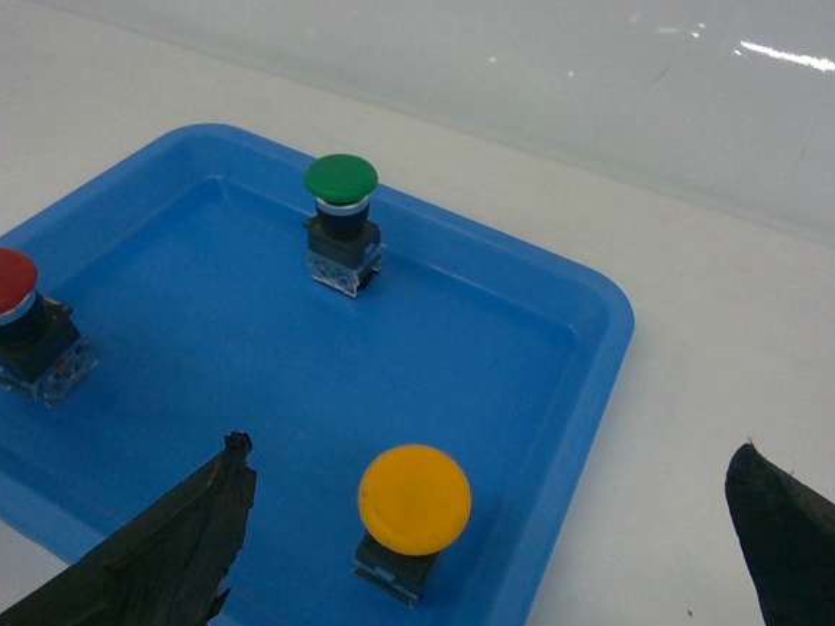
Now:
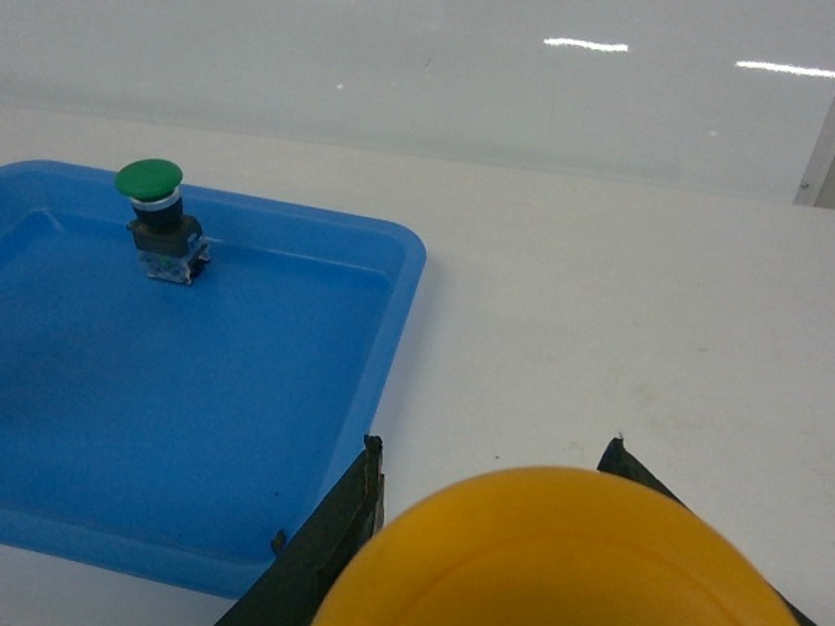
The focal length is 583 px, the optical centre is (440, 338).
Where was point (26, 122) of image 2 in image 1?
[216, 74]
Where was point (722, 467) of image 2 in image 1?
out of view
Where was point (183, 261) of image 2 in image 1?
[354, 273]
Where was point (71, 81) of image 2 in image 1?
[266, 37]
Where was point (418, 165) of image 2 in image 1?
[620, 194]
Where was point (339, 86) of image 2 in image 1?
[549, 86]
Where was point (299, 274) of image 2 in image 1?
[474, 308]
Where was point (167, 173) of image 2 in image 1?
[362, 176]
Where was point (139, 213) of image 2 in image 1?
[321, 214]
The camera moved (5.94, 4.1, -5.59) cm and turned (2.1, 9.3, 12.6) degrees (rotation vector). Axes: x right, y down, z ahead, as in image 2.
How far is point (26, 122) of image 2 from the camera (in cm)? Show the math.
In image 1: (216, 74)
Lens distortion: small
With the camera's turn undone = (216, 74) rotated by (-2.1, -9.3, -12.6) degrees = (48, 147)
Disparity in y = 147 - 122 = 25 px
Pixels from centre = 147 - 338 = -191 px
Depth = (focal length * move down - pixels from centre * move ahead) / disparity = (583 * 4.1 - (-191) * (-5.59)) / 25 = (2390.3 - 1067.69) / 25 = 1322.61 / 25 = 52.9 cm
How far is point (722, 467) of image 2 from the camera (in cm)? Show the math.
In image 1: out of view, so can't triangulate
Depth by eye ~ 32.8 cm
